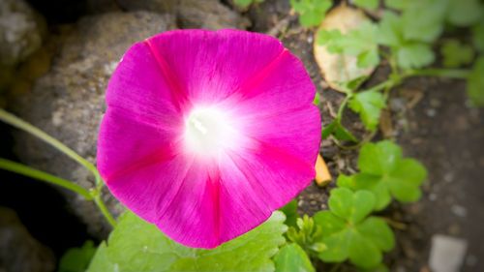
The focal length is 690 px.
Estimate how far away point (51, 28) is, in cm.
25.0
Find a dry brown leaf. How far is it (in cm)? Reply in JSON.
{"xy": [339, 61], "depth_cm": 25.4}
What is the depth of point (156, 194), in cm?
18.7
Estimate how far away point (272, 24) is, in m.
0.25
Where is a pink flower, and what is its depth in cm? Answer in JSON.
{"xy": [208, 133], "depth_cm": 20.0}
